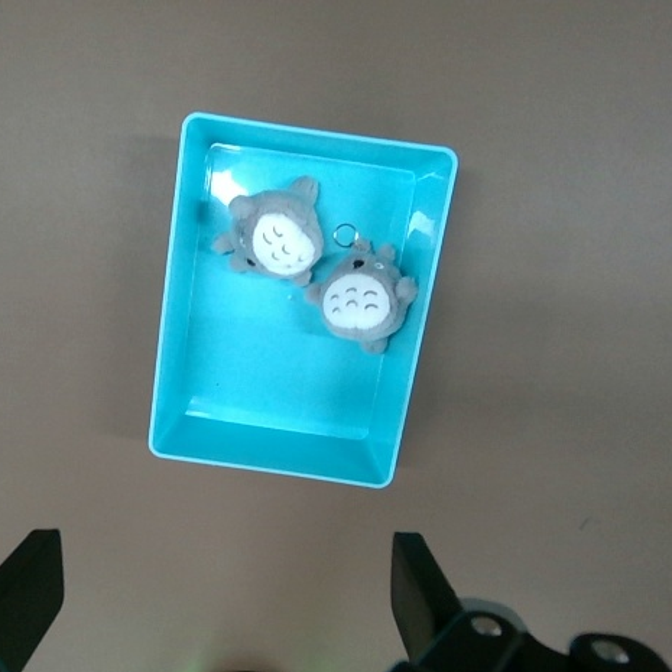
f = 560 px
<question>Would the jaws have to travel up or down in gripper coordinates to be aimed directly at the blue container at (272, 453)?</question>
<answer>down</answer>
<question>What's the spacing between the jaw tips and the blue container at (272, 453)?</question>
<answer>42.9 cm</answer>
